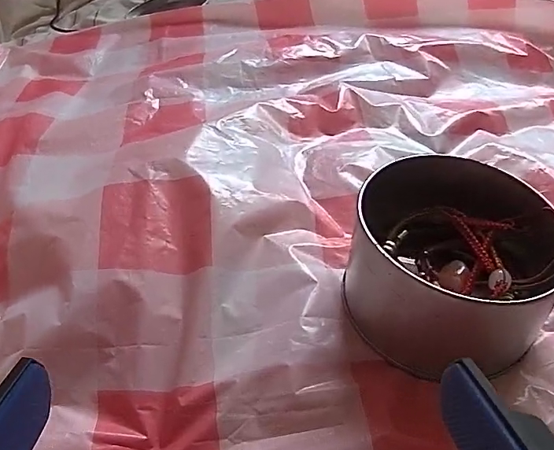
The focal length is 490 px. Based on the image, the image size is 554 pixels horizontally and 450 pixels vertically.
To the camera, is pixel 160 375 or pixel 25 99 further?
pixel 25 99

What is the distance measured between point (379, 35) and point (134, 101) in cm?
22.5

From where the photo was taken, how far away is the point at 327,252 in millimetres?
241

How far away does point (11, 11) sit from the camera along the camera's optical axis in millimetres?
535

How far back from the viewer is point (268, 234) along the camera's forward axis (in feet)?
0.795

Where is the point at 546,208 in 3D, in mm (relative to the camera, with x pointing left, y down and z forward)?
(-126, -8, 201)

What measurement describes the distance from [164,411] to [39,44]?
0.452m

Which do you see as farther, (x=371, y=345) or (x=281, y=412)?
(x=371, y=345)

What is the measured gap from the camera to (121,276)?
0.684 ft

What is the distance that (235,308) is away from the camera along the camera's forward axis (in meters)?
0.213

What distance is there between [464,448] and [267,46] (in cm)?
36.8

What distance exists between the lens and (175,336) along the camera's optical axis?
20.3 cm

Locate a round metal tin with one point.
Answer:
[434,330]

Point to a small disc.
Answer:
(166, 1)

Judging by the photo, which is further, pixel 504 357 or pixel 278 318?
pixel 278 318

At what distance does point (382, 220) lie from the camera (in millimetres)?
220

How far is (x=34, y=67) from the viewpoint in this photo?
1.385ft

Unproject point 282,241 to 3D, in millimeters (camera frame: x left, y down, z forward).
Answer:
(-3, 8, 241)

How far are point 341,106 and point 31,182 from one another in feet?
0.703

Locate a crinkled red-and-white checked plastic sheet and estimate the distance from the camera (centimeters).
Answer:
(166, 219), 23.4 centimeters
